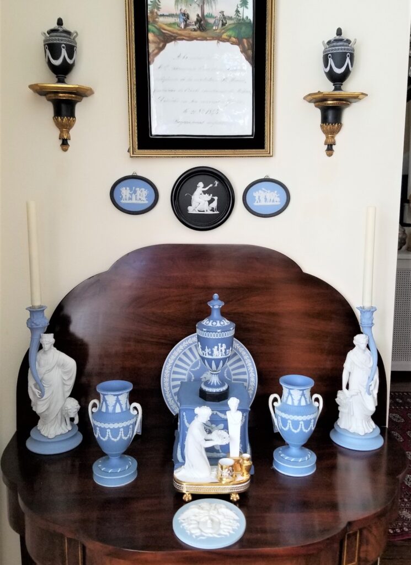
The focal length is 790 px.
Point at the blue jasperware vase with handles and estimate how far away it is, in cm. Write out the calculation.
Position in the image: (115, 432)
Edges: (115, 380), (115, 485)
Size in the image = 485 - 380 = 105 px
Actual size: about 23.0 cm
Depth = focal length * actual size / size in the image = 790 * 23.0 / 105 = 173.0 cm
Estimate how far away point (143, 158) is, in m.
1.930
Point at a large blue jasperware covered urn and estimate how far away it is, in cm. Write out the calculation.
Position in the image: (215, 350)
Edges: (214, 401), (216, 295)
Size in the image = sqrt((216 - 214)^2 + (401 - 295)^2) = 106 px
Actual size: about 24.2 cm
Depth = focal length * actual size / size in the image = 790 * 24.2 / 106 = 180.4 cm
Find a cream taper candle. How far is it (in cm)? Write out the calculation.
Position in the image: (33, 255)
Edges: (31, 201), (35, 305)
Size in the image = sqrt((35 - 31)^2 + (305 - 201)^2) = 104 px
Actual size: about 24.2 cm
Depth = focal length * actual size / size in the image = 790 * 24.2 / 104 = 183.8 cm
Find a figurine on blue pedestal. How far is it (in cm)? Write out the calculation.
Position in the image: (359, 393)
Edges: (355, 449), (366, 308)
Size in the image = sqrt((366 - 355)^2 + (449 - 308)^2) = 141 px
Actual size: about 33.3 cm
Depth = focal length * actual size / size in the image = 790 * 33.3 / 141 = 186.6 cm
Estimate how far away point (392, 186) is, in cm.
196.2
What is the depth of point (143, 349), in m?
1.960
